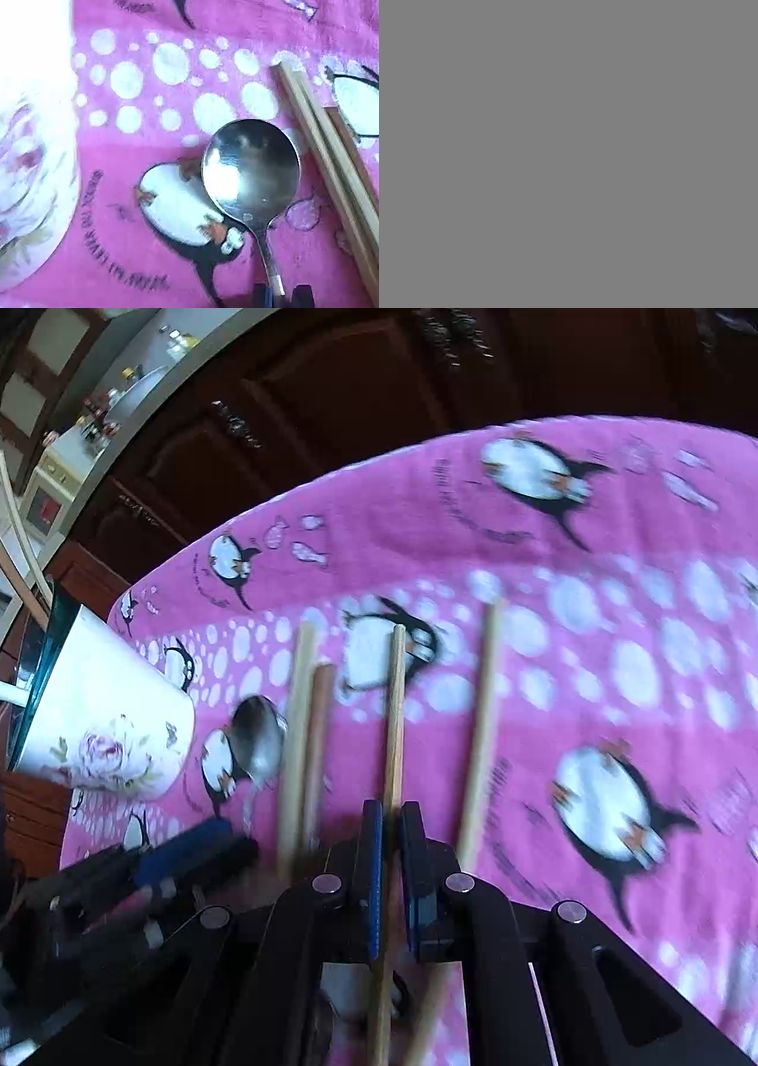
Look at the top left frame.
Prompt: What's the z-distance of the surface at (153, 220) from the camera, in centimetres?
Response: About 13.4cm from the camera.

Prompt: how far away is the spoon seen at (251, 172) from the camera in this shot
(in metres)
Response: It's roughly 0.141m from the lens.

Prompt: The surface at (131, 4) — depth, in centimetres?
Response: 18.3cm, roughly.

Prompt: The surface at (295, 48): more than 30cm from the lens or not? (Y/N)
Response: N.

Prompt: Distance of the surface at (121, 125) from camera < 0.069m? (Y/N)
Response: N.

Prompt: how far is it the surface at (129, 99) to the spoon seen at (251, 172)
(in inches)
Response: Close to 2.7in.

